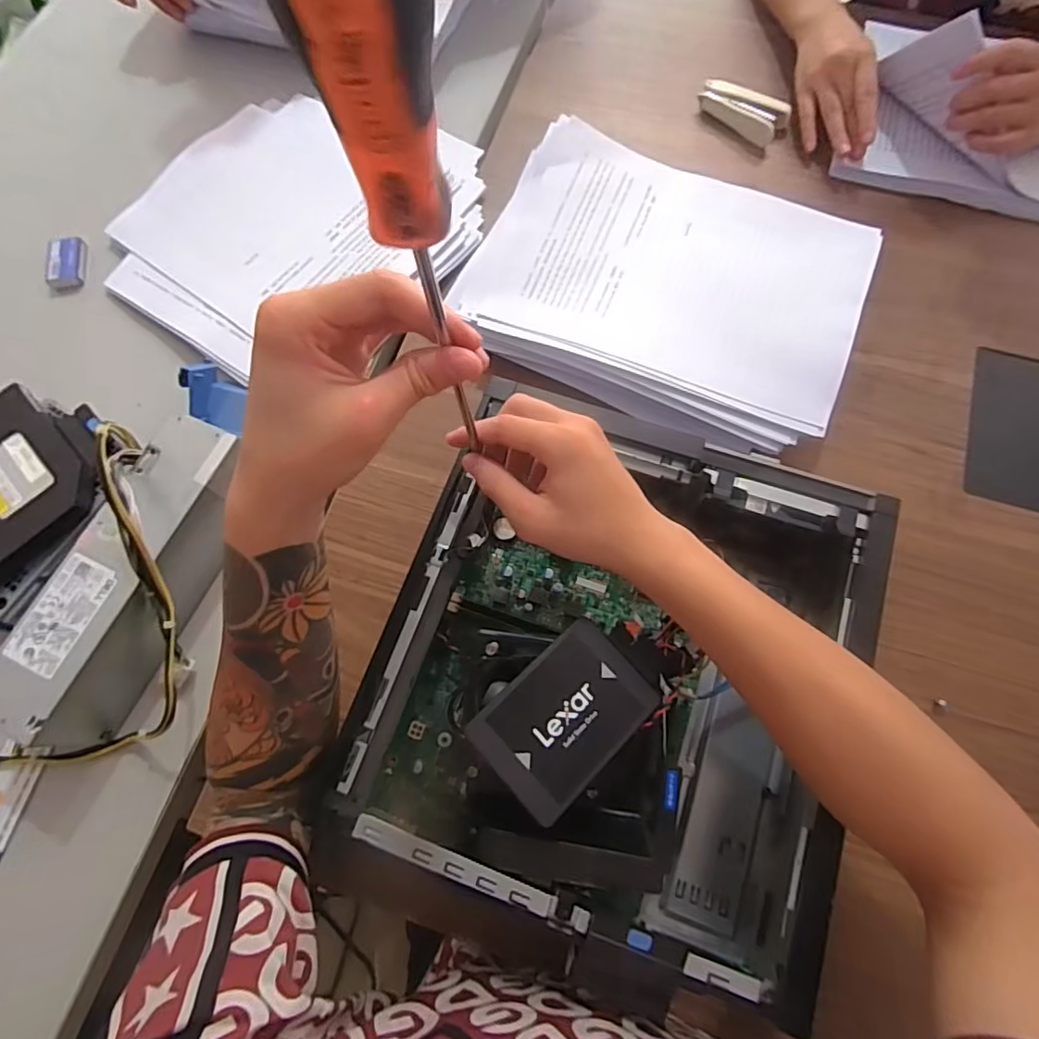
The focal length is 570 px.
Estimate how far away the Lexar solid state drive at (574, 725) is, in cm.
33.3
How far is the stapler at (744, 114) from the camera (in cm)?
59.5
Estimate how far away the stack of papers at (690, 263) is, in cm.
50.6
